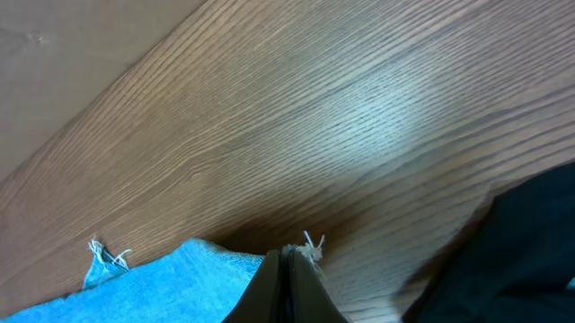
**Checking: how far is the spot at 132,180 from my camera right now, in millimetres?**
approximately 413 millimetres

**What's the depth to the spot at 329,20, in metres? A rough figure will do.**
approximately 0.29 metres

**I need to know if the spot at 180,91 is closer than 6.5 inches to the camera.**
no

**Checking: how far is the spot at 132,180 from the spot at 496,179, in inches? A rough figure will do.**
approximately 17 inches

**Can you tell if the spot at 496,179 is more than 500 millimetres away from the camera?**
no

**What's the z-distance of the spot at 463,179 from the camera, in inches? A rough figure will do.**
approximately 10 inches

